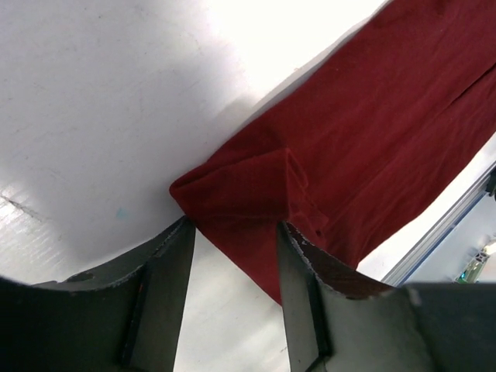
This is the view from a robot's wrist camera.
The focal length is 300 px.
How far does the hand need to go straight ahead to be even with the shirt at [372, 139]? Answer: Something like 0.076 meters.
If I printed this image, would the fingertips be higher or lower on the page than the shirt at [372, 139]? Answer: The fingertips are lower in the image.
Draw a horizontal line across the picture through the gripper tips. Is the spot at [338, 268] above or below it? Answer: The spot at [338, 268] appears below the gripper tips in the picture.
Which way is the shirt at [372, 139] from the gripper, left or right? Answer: Right!
